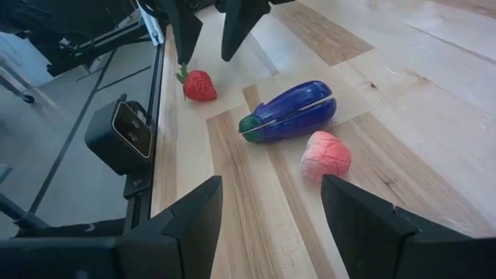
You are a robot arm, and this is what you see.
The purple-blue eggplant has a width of 3.1 centimetres.
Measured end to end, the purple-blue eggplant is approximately 7.1 centimetres.
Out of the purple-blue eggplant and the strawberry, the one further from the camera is the strawberry.
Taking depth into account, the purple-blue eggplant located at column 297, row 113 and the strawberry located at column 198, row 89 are 12.4 centimetres apart.
